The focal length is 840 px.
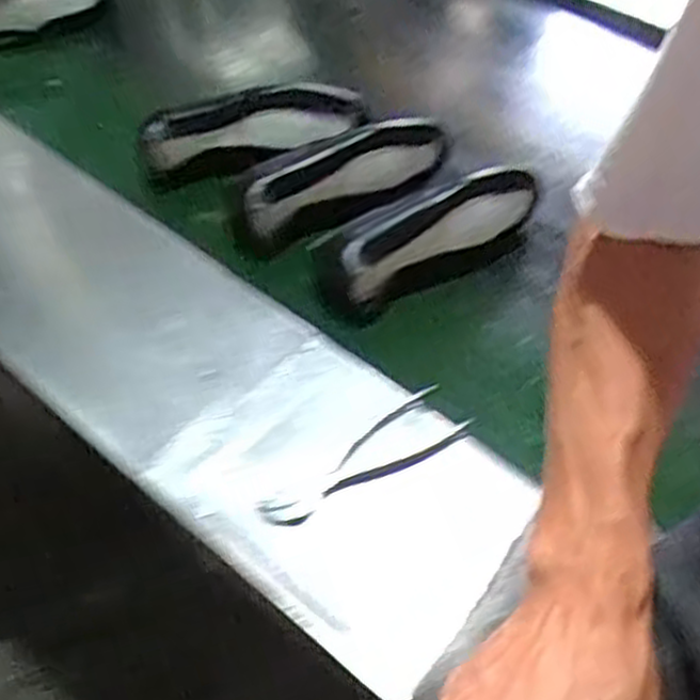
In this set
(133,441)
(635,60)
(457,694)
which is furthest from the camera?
(635,60)

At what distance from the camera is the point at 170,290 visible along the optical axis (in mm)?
899

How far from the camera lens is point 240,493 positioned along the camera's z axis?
71.1cm

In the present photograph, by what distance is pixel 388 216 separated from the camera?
0.908m

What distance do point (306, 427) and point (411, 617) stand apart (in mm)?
198

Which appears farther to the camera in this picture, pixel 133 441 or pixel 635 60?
pixel 635 60

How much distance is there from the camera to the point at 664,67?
35.7 cm

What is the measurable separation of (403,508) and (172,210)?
47.7cm

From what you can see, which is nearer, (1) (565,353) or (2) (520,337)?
(1) (565,353)

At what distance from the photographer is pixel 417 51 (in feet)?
5.800

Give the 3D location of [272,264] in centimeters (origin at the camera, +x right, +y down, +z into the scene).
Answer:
(-8.3, -9.2, 94.0)

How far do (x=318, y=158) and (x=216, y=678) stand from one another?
2.719ft

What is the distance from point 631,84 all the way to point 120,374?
2.808 feet

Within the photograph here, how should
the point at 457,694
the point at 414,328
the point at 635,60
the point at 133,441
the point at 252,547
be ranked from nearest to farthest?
the point at 457,694, the point at 252,547, the point at 133,441, the point at 414,328, the point at 635,60

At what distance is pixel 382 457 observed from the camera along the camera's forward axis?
0.748 metres

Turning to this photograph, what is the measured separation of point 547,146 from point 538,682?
87.6 centimetres

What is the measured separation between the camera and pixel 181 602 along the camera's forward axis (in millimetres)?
1278

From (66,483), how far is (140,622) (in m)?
0.260

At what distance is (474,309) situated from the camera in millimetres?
922

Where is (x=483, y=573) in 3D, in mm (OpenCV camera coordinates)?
(125, 209, 769)

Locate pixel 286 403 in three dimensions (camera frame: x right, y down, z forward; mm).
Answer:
(-58, 51, 791)

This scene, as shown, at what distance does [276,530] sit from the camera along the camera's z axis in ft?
2.331

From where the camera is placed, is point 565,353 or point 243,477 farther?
point 243,477
